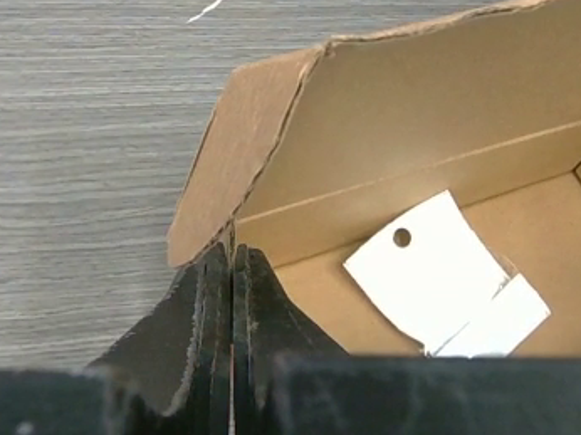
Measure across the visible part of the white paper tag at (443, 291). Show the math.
Actual span ≈ 4.6 cm
Endpoints: (400, 329), (489, 252)
Span in pixels = √((489 − 400)² + (329 − 252)²) = 118 px
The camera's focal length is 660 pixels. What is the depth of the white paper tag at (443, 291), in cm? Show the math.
Distance = focal length × actual span / span in pixels = 660 × 4.6 / 118 = 25.7 cm
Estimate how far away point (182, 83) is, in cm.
28.6
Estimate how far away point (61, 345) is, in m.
0.235
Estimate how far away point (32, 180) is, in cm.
25.9
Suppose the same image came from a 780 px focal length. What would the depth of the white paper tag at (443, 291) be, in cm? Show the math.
Distance = focal length × actual span / span in pixels = 780 × 4.6 / 118 = 30.4 cm
